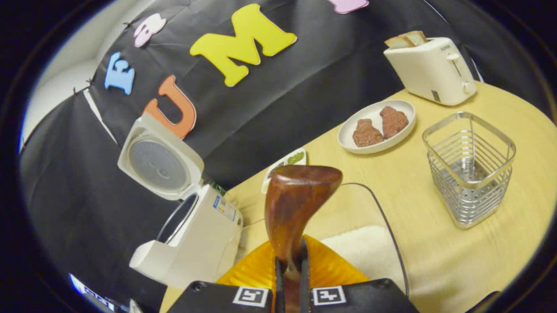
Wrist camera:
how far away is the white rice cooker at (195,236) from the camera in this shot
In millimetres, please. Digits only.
276
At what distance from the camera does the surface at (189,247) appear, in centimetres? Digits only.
25.3
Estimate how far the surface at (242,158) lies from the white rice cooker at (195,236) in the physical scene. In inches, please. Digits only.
21.2
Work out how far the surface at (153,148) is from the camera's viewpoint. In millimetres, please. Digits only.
379
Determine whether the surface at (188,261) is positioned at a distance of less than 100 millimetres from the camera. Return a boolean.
False
